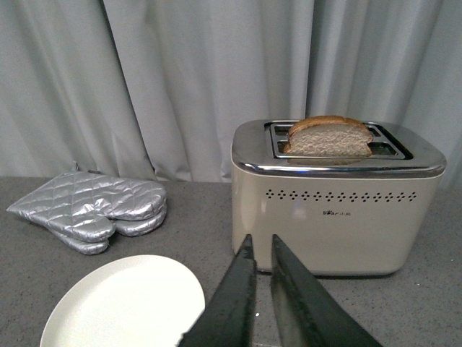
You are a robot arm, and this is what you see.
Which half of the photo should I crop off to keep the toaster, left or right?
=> left
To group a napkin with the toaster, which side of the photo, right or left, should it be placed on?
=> right
